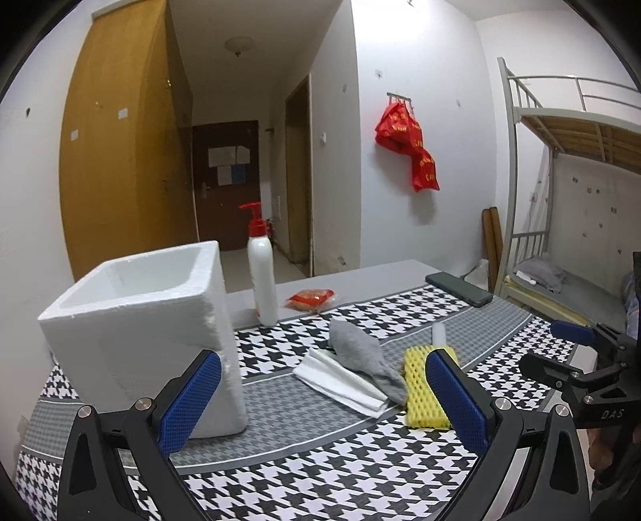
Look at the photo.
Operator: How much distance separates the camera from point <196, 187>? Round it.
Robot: Around 316 cm
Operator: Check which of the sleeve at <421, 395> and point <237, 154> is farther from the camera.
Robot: Point <237, 154>
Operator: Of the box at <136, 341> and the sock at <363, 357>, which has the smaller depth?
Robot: The box
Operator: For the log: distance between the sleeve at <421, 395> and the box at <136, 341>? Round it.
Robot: Around 27 cm
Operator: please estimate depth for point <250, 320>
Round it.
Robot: Around 42 cm
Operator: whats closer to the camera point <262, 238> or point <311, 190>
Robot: Point <262, 238>
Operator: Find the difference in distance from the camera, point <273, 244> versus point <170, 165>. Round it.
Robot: Around 200 cm
